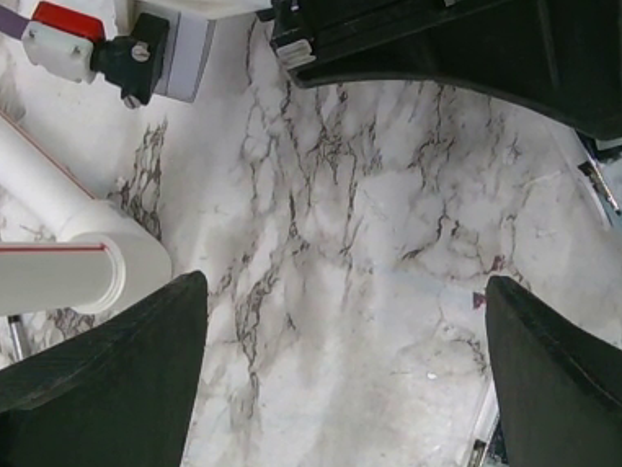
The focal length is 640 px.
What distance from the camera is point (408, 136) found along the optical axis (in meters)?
0.277

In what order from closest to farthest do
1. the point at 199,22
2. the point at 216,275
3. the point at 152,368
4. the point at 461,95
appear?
1. the point at 152,368
2. the point at 199,22
3. the point at 461,95
4. the point at 216,275

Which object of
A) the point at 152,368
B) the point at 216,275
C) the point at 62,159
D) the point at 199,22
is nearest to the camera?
the point at 152,368

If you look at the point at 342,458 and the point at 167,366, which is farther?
the point at 342,458

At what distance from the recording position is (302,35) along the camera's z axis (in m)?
0.165

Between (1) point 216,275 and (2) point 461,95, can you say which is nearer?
(2) point 461,95

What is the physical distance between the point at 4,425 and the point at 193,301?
0.070 meters

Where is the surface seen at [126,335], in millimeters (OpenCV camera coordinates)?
(-30, 17, 109)

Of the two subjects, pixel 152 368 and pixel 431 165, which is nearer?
pixel 152 368

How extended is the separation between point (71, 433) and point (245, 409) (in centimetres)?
22.2

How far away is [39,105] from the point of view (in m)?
0.338

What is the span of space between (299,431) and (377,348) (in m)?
0.053

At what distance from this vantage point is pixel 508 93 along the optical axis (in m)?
0.198

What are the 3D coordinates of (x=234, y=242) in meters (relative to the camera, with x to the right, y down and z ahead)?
(-0.035, 0.004, 0.303)

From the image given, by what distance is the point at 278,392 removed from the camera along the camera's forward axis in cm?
29.6

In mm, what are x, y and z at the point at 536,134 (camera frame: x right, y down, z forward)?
(94, -41, 259)

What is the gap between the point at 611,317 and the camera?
25.0cm

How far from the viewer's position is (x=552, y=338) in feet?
0.330

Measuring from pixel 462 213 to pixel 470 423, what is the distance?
0.293 ft

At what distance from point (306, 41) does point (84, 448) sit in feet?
0.373

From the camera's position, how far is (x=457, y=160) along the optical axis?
270 millimetres

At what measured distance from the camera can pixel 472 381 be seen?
268 millimetres

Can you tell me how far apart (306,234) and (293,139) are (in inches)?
1.72
